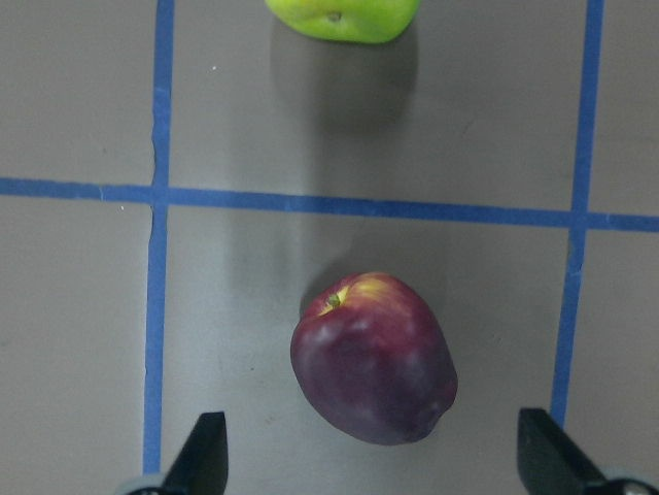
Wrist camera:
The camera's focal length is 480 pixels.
Scanning this photo from top to bottom, which of the green apple @ x=357, y=21 or the red apple @ x=372, y=360 do you reach last?
The red apple
If you crop this photo a little at a time from the top edge, which of the red apple @ x=372, y=360 or the green apple @ x=357, y=21 gets cut off first?
The green apple
